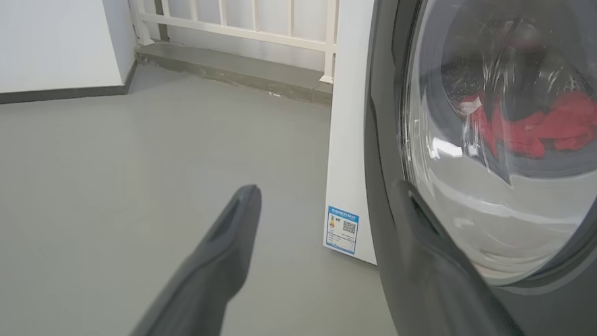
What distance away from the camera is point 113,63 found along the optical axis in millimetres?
1352

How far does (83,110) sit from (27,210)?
57.5cm

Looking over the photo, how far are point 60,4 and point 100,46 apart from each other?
0.185 meters

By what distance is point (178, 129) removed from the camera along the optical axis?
1144mm

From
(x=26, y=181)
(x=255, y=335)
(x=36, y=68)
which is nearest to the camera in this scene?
(x=255, y=335)

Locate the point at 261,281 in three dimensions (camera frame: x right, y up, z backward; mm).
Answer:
(-66, -209, -644)

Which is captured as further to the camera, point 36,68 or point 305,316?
point 36,68

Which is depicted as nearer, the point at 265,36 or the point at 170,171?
the point at 170,171

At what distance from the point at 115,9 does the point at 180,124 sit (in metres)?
0.632

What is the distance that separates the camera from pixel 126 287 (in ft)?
2.075

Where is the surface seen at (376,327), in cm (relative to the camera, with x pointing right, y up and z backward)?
(13.2, -26.7, -56.7)

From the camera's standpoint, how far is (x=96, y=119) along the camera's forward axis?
119.0 centimetres

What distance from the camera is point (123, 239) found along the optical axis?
0.727 metres

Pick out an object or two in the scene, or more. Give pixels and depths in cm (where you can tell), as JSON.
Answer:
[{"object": "blue label", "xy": [343, 229], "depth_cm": 64.3}, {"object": "clothes", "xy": [546, 129]}]

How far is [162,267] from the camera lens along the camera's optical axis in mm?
664

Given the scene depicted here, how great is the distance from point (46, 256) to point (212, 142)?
50.6 cm

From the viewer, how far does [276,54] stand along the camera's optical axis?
1.435 metres

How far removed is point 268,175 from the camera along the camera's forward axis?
93.2 cm
